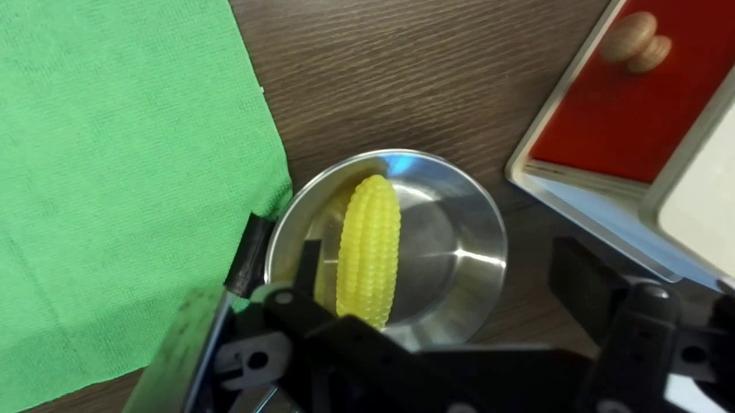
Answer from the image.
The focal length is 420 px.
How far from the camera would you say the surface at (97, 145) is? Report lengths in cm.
Around 21.6 cm.
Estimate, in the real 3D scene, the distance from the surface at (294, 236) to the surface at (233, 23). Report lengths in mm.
My estimate is 115 mm.
